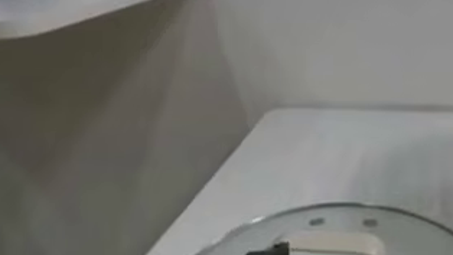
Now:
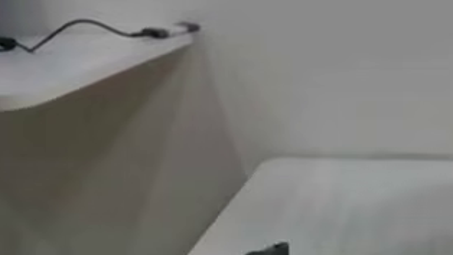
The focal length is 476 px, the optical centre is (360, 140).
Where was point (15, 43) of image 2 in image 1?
out of view
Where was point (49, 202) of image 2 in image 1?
[48, 152]
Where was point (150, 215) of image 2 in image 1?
[152, 166]
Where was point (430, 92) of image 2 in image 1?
[442, 41]
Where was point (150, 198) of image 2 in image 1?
[152, 149]
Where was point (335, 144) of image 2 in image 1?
[342, 95]
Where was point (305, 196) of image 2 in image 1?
[312, 144]
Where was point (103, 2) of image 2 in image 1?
out of view
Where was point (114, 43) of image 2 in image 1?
out of view
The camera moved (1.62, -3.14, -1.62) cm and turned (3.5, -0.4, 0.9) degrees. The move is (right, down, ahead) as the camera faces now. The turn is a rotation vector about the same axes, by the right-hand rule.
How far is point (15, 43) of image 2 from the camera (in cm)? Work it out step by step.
Match in image 1: out of view, so can't triangulate
Depth by eye ≈ 65.8 cm
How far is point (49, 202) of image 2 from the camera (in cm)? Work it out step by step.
Match in image 1: (48, 152)
Lens distortion: small
Without the rotation = (48, 152) rotated by (-3.5, 0.4, -0.9) degrees = (52, 186)
Parallax in y = 186 - 202 = -16 px
Pixels from centre = 186 - 140 = 46 px
Depth = (focal length · move down - pixels from centre · move ahead) / parallax = (476 · (-3.14) - 46 · (-1.62)) / (-16) = (-1494.64 - (-74.52)) / (-16) = -1420.12 / (-16) = 88.8 cm
